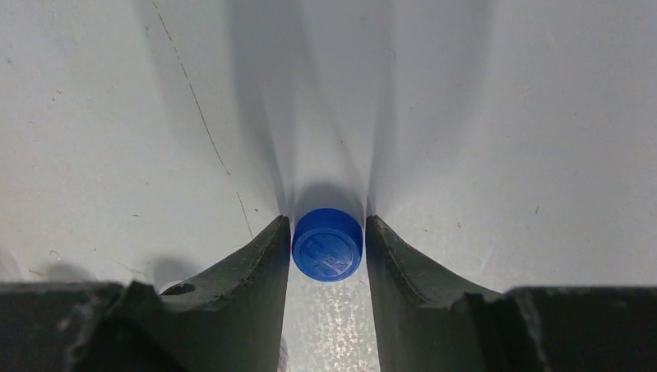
What's the range from the camera to the surface at (565, 155)? Report lengths in cm. Round it. Digits only.
Answer:
13
Any idea how far the surface at (196, 248) is from the surface at (26, 91)? Report lengths in cm. Round it. Digits only.
Answer:
9
How far are the surface at (429, 2) and the surface at (631, 68) from each other? Report lengths in cm. Round it. Digits only.
Answer:
7
In the actual world, the surface at (565, 155) is how far from the surface at (455, 20)? Report lengths in cm. Round it. Digits only.
Answer:
7
What's the camera's distance to the surface at (196, 248)? Report lengths in cm. Round it. Digits only.
Answer:
16
If I'm looking through this camera, how far away is the surface at (631, 68)? Report lengths in cm. Round it. Digits only.
Answer:
12
